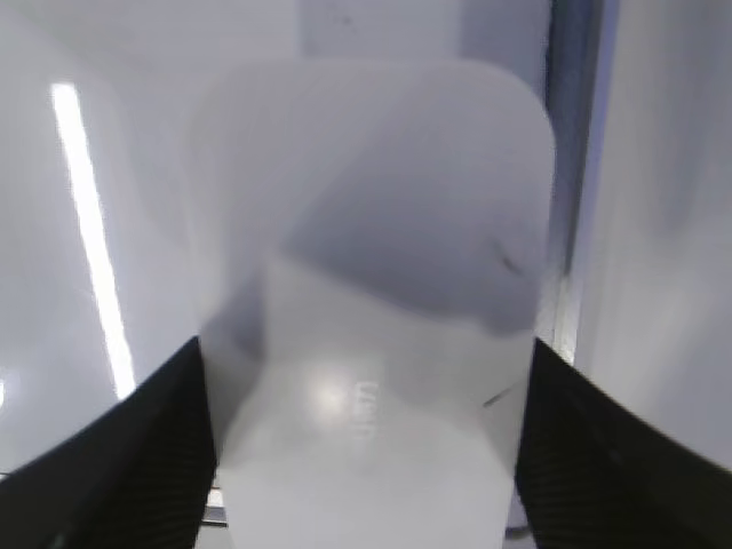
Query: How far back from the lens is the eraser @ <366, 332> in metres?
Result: 0.100 metres
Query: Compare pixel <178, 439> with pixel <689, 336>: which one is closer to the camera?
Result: Pixel <178, 439>
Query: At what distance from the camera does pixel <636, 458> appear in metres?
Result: 0.074 metres
